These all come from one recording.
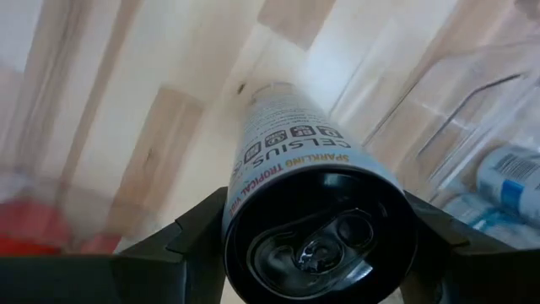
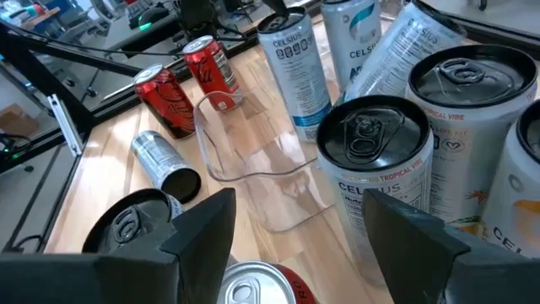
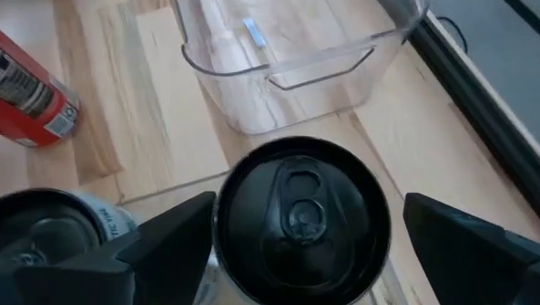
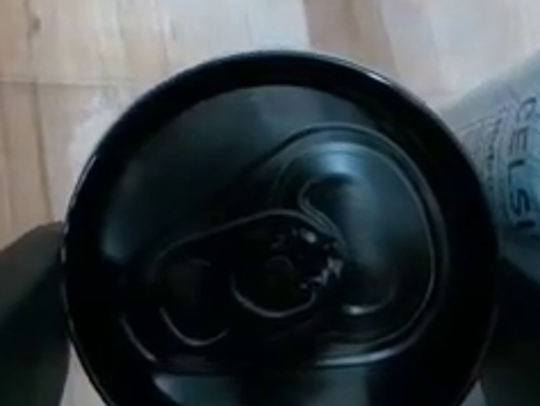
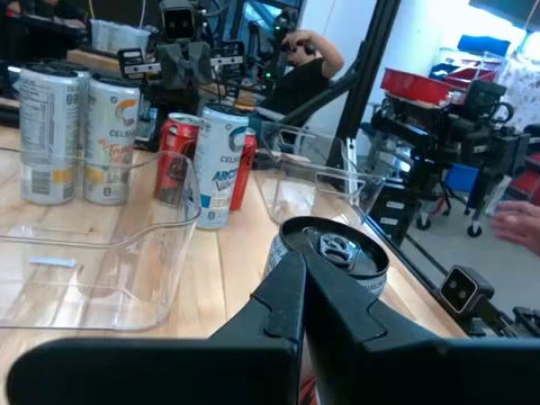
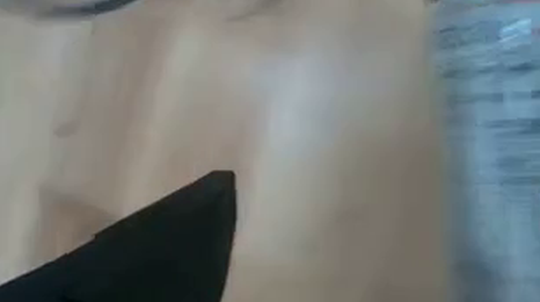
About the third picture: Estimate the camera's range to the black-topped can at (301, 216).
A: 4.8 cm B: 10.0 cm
B
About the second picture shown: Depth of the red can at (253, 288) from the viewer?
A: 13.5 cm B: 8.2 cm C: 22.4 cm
A
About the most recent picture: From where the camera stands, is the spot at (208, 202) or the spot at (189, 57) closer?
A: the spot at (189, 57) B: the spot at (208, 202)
B
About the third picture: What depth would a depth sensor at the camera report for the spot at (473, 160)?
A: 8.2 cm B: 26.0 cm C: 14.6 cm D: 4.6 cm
B
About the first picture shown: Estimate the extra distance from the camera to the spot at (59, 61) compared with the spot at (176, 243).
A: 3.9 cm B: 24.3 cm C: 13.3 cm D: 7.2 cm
C
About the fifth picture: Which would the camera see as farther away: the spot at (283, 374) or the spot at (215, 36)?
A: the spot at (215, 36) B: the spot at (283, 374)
A
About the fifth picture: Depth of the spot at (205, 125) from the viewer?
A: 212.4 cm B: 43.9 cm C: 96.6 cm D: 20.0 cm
B
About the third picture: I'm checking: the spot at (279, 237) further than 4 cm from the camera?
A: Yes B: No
A
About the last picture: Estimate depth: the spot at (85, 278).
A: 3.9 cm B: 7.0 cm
B
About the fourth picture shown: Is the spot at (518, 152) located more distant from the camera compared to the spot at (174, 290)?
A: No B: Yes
B
